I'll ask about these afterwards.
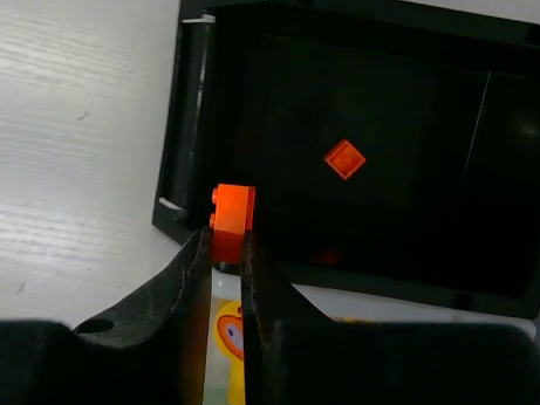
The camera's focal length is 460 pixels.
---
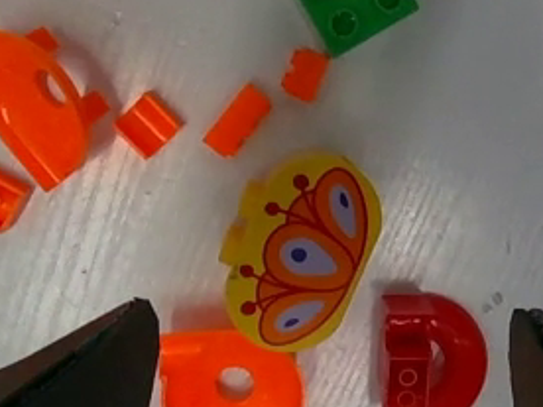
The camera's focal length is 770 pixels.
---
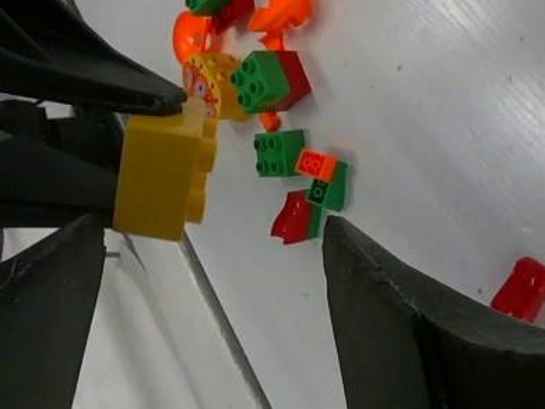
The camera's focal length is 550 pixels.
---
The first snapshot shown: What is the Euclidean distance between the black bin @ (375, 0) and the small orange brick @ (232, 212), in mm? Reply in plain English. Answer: The distance is about 100 millimeters.
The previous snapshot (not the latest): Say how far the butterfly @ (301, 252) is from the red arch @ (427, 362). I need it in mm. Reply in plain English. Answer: Just about 62 millimeters.
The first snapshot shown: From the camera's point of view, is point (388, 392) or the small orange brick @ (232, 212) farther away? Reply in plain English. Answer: The small orange brick @ (232, 212) is the farther one.
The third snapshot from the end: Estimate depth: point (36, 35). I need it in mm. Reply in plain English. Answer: 239 millimeters.
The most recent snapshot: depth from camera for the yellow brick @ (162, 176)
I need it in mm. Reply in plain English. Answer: 139 millimeters or so.
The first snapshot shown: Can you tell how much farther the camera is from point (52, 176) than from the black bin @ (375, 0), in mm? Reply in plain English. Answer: 84 millimeters more distance.
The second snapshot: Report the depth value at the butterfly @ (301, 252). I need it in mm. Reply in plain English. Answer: 238 millimeters.
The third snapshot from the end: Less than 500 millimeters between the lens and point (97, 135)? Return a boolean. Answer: True
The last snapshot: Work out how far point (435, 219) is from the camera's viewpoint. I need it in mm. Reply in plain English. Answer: Point (435, 219) sits about 313 millimeters away.
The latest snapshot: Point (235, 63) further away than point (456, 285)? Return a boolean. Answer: True
